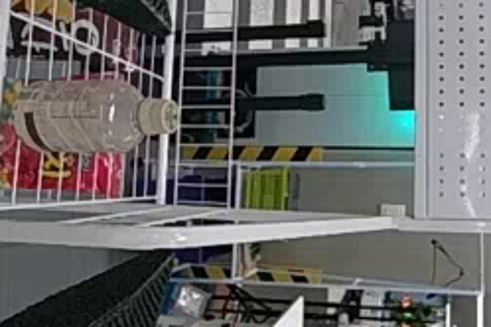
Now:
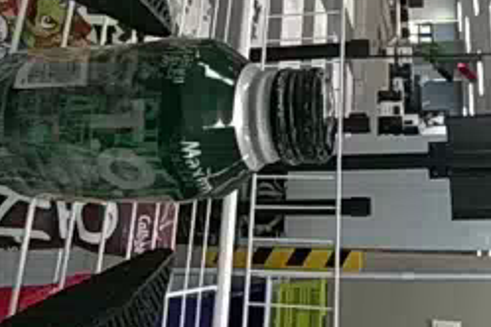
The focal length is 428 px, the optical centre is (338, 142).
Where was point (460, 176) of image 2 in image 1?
[395, 71]
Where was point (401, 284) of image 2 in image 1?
[355, 174]
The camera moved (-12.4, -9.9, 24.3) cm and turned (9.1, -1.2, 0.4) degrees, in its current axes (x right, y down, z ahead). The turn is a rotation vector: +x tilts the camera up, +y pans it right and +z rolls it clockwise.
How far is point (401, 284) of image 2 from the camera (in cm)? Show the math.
Same point in image 1: (355, 174)
Lens distortion: small
Without the rotation = (355, 174) rotated by (-9.1, 1.2, -0.4) degrees = (365, 244)
Disparity in y = 244 − 284 = -40 px
Pixels from centre = 244 − 142 = 102 px
Depth = (focal length × move down − pixels from centre × move ahead) ÷ disparity = (428 × (-9.9) − 102 × 24.3) ÷ (-40) = (-4237.2 − 2478.6) ÷ (-40) = -6715.8 ÷ (-40) = 167.9 cm
